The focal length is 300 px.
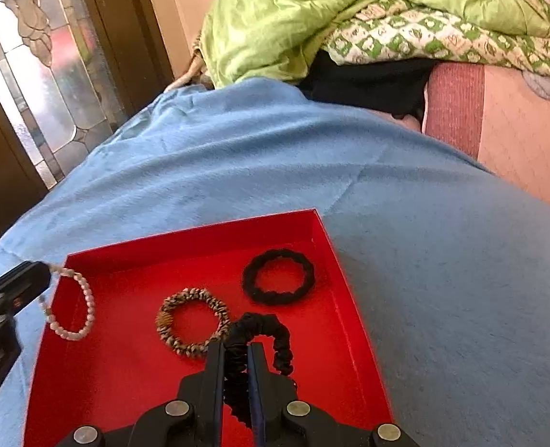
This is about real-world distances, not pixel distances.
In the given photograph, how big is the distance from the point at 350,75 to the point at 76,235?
1.724ft

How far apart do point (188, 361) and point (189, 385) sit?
120 mm

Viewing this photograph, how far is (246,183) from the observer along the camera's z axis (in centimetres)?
34.2

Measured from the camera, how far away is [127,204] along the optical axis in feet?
1.06

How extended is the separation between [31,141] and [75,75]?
0.24 m

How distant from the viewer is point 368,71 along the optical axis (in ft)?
1.58

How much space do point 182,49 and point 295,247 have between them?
1.03m

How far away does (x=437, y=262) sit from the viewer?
250 mm

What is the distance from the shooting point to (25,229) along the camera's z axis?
1.056 ft

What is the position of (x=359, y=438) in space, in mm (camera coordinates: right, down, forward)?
(26, 57, 64)

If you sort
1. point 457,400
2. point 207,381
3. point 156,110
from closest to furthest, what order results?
point 207,381 < point 457,400 < point 156,110

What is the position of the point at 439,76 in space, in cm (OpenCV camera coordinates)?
(29.5, -26.9, 41.6)

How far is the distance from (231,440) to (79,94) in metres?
0.97

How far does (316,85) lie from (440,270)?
1.392 ft

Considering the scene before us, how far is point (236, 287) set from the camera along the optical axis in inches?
9.29

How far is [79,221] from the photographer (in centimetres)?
31.2

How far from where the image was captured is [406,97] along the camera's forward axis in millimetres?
485

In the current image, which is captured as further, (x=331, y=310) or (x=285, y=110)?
(x=285, y=110)

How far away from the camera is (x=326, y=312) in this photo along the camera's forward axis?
216mm

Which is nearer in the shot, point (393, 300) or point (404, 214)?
point (393, 300)

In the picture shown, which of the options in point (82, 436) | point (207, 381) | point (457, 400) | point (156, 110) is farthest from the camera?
point (156, 110)

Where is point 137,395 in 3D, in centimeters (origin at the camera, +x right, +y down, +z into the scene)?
(-9.6, 12.0, 16.6)
